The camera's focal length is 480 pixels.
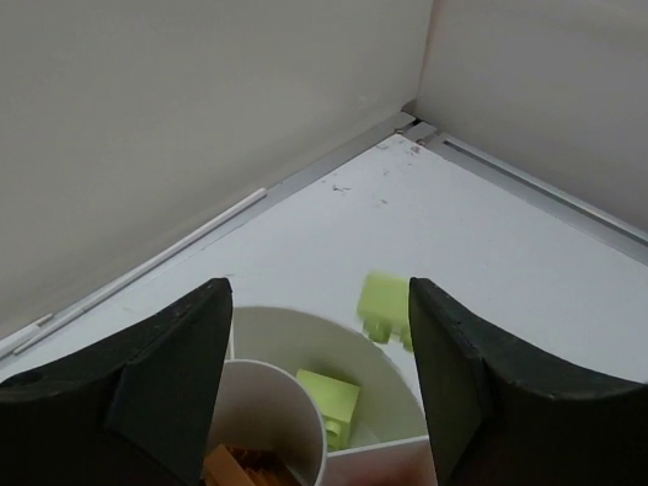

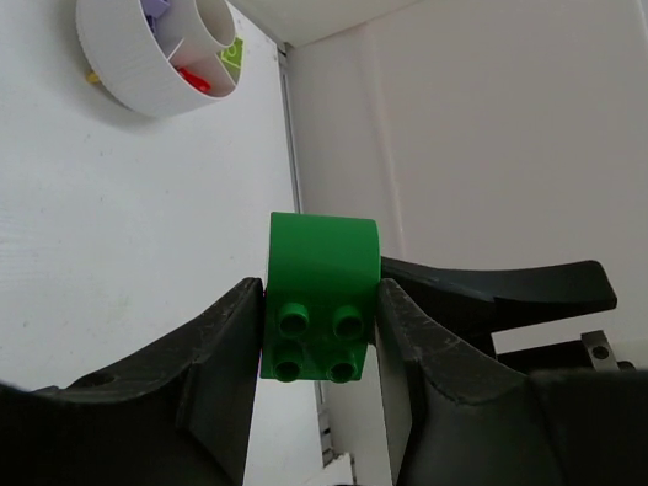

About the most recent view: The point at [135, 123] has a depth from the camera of 49.6 centimetres.
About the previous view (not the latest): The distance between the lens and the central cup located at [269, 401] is 18.5 centimetres.
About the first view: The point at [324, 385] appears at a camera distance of 23.4 centimetres.
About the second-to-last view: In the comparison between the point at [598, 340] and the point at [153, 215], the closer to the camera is the point at [598, 340].
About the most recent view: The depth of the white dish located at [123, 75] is 43.3 centimetres.
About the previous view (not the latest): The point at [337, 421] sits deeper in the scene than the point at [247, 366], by 4.6 centimetres.
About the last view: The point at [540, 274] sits 19.7 centimetres from the camera.
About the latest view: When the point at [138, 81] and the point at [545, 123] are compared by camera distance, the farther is the point at [545, 123].
